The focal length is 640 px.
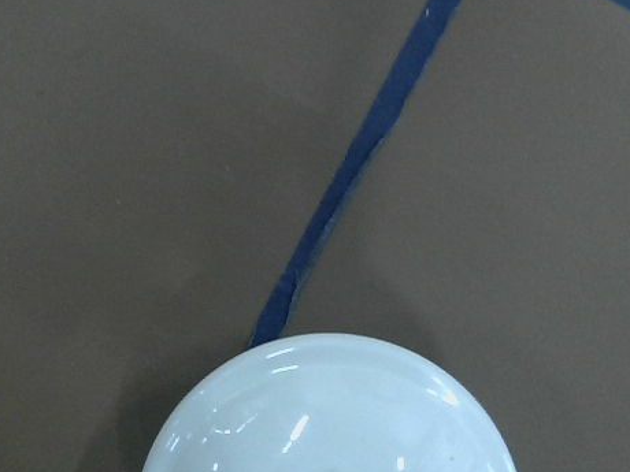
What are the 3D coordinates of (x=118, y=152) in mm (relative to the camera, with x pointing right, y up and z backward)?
(-62, 26, -199)

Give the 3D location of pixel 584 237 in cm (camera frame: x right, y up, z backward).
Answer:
(8.6, -0.1, -20.6)

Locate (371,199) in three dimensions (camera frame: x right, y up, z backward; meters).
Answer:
(0.018, 0.012, -0.203)

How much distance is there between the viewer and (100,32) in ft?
0.654

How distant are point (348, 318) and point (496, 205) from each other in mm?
59

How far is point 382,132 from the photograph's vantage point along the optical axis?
0.204 m

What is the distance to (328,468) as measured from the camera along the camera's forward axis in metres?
0.184

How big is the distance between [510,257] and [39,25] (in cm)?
16.6

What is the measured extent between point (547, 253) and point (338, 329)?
0.231ft

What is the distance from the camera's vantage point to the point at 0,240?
197mm

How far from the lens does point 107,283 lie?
19.8 cm

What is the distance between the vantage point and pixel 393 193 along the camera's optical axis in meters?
0.203

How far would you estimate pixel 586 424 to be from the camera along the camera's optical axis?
8.15 inches

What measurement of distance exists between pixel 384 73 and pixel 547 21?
5.4 cm

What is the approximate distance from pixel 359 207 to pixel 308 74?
1.76 inches

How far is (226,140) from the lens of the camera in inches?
7.90

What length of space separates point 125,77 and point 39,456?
12.3 cm

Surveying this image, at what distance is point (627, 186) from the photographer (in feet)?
0.679
